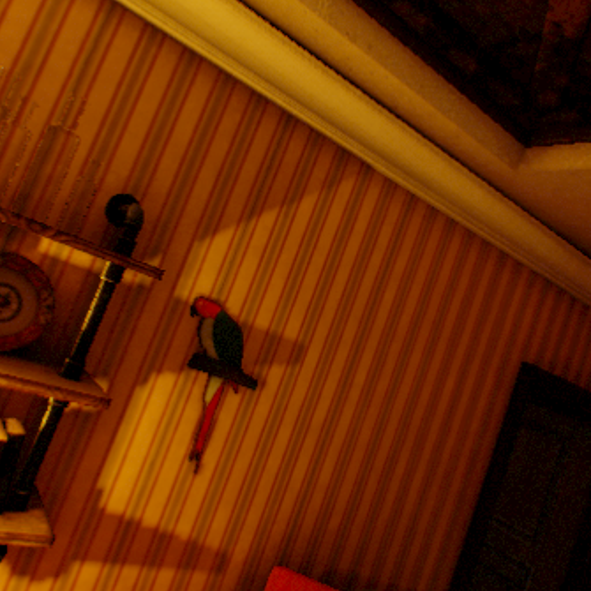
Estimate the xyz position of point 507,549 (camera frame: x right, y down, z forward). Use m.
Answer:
(1.67, 1.98, 4.55)

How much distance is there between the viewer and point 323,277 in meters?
2.59

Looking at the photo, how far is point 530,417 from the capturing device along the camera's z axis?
185 inches

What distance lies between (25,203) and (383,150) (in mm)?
1544

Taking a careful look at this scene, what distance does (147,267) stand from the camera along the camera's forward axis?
1774 mm

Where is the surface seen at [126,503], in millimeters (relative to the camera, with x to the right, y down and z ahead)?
(-654, 798, 2250)

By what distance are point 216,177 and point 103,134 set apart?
455 millimetres

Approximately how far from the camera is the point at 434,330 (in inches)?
119

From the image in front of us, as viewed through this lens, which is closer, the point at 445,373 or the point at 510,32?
the point at 510,32

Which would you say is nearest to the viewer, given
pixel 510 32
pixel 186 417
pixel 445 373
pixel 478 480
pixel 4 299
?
pixel 4 299

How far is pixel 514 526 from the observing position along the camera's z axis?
14.9 ft

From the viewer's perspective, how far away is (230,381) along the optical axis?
240 centimetres

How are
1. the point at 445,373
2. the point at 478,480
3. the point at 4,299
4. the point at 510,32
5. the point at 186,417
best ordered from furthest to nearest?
the point at 478,480 → the point at 445,373 → the point at 186,417 → the point at 510,32 → the point at 4,299

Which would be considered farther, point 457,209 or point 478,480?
point 478,480

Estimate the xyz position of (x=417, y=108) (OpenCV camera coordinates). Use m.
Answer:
(0.53, -0.82, 2.40)

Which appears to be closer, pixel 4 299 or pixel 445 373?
pixel 4 299

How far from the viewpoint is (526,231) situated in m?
3.20

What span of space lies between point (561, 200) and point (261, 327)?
1.65 metres

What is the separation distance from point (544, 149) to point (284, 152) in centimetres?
119

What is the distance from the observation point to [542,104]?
2362 mm

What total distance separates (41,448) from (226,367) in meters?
0.76

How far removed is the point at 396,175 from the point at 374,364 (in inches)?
36.9

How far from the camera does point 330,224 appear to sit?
8.43 feet
